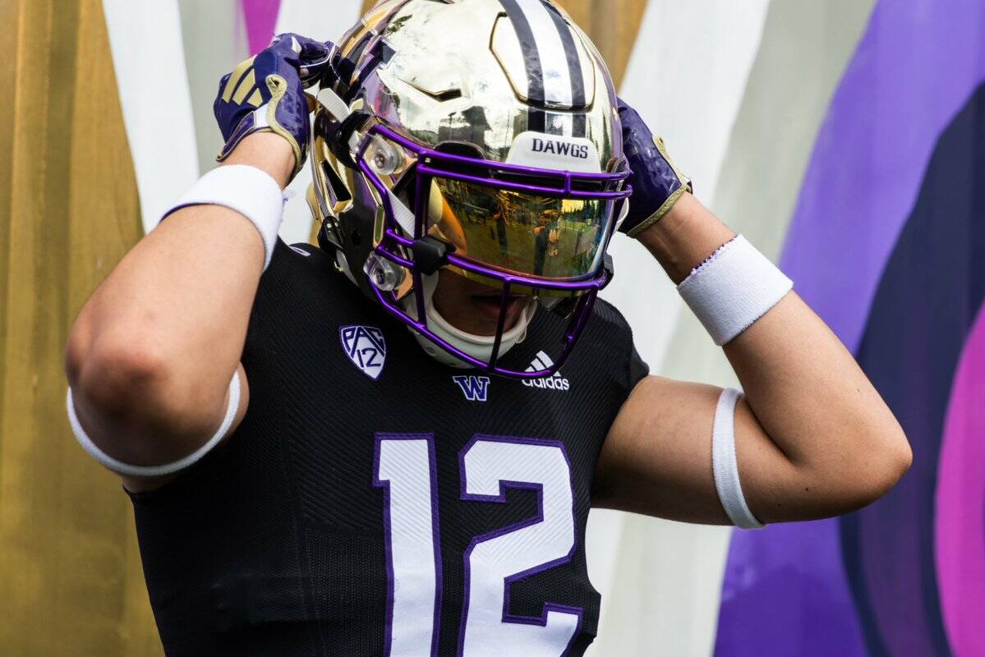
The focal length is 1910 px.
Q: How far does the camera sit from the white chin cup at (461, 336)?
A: 148 cm
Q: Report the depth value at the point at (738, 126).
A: 207 cm
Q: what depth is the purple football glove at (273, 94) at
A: 147 cm
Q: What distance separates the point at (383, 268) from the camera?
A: 148 cm
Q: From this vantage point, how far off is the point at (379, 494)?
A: 144 cm
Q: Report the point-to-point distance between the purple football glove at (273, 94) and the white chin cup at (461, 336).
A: 24 cm
